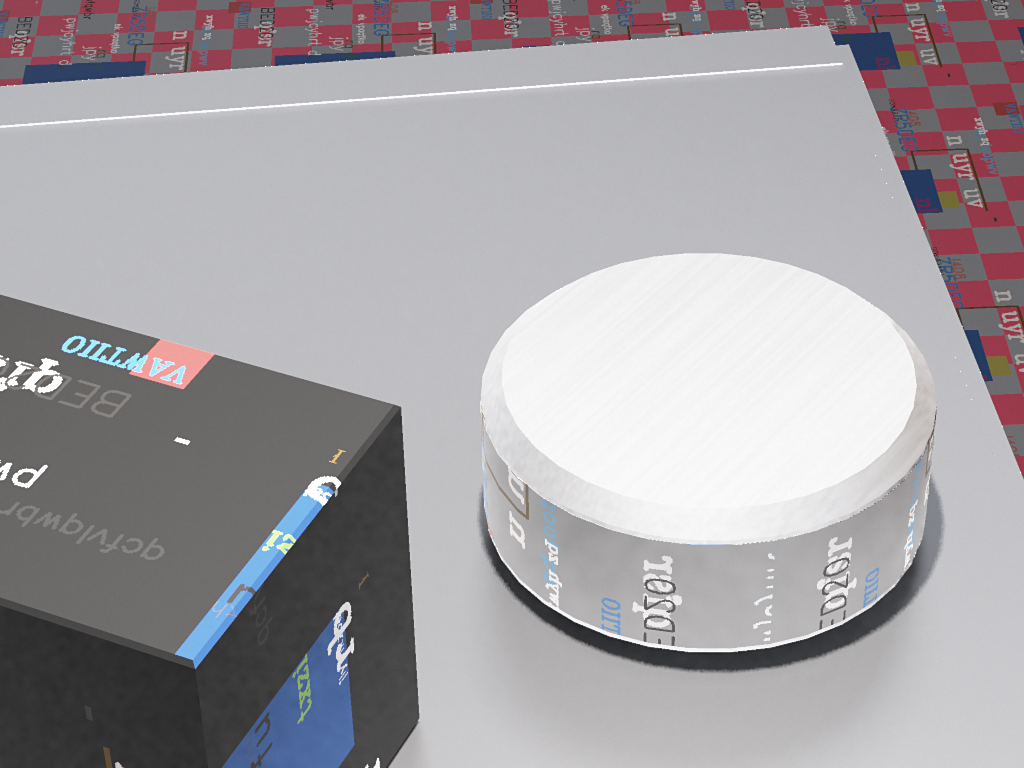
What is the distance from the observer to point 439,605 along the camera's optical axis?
1.636ft

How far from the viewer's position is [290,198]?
0.61m

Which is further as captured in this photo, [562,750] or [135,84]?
[135,84]

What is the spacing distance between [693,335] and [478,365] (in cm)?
6.6

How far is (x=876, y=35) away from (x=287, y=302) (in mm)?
2382

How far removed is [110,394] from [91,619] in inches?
2.10

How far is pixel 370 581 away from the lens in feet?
1.43

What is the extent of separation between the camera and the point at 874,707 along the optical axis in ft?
1.56

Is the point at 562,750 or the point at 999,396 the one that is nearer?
the point at 562,750

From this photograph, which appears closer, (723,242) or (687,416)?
(687,416)

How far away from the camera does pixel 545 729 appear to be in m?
0.47

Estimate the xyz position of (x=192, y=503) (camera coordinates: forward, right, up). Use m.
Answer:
(0.411, -0.049, -0.018)

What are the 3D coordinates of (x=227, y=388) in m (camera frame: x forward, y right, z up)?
(0.434, -0.046, -0.001)

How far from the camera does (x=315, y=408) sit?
0.43 metres

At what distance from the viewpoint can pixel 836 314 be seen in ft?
1.67

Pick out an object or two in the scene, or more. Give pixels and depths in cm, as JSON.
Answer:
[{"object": "can", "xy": [707, 452], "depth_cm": 47.8}]

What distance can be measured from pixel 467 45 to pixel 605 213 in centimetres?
231.4

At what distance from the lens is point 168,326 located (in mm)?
569
